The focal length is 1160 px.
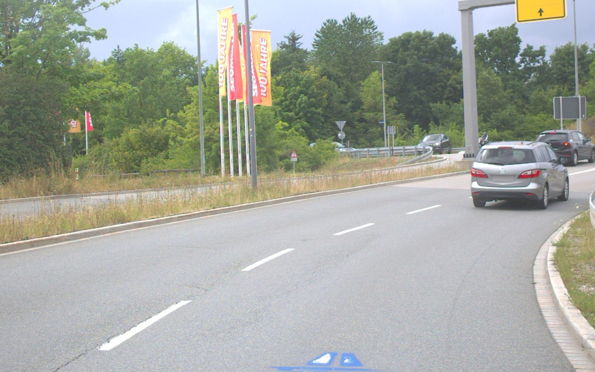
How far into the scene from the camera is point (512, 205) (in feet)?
94.5

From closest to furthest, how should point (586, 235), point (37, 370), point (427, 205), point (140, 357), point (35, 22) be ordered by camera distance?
1. point (37, 370)
2. point (140, 357)
3. point (586, 235)
4. point (427, 205)
5. point (35, 22)

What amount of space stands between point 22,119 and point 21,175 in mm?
1845

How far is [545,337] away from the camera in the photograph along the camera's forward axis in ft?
33.0

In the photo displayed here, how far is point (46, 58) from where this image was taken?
3855cm

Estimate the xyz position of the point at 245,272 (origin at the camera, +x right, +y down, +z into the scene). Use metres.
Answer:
(-0.66, 1.10, 14.85)

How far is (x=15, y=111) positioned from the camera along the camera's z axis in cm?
3692

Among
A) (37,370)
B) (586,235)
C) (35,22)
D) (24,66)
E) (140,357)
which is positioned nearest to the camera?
(37,370)

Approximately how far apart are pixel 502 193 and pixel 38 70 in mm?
18888

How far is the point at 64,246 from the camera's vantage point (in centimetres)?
1766

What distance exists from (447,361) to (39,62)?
31.4 metres

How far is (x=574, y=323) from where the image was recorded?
427 inches

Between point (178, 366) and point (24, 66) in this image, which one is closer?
point (178, 366)

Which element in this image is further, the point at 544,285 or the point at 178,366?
the point at 544,285

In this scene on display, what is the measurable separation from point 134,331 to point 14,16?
3146cm

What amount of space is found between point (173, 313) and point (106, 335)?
1380mm

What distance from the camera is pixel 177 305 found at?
11.6m

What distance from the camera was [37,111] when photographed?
124ft

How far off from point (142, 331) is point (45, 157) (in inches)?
1135

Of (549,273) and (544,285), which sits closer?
(544,285)

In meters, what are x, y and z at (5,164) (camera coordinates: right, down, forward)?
(-9.17, -0.67, 36.48)

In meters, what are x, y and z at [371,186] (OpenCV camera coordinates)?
(2.21, 0.02, 34.58)

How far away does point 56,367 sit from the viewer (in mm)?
8356
